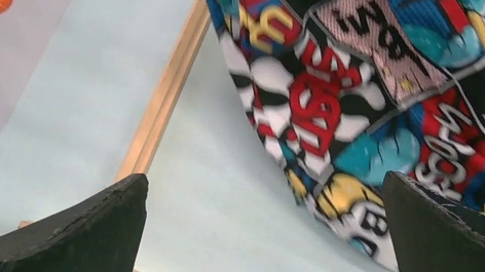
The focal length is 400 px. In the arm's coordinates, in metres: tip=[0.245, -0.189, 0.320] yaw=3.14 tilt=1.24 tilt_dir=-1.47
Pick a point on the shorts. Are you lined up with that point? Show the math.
Shorts: at (390, 30)
Where the gripper would land if lowered vertically: (343, 240)
Error right in the picture ≈ 0.066 m
Error up in the picture ≈ 0.174 m
Picture right, in the arm's axes = (cos(yaw), sin(yaw)) = (cos(3.14), sin(3.14)) = (-1.000, 0.002)
Picture up, in the arm's axes = (-sin(yaw), cos(yaw)) = (-0.002, -1.000)
Move = error right × picture right + error up × picture up = 0.066 × (-1.000, 0.002) + 0.174 × (-0.002, -1.000) = (-0.066, -0.174) m
Goal = tip + move = (0.245, -0.189) + (-0.066, -0.174) = (0.179, -0.363) m
Distance to move = √((-0.066)² + (-0.174)²) = 0.186 m
Lined up (within 0.02 m)? 0.186 ≥ 0.02, so no
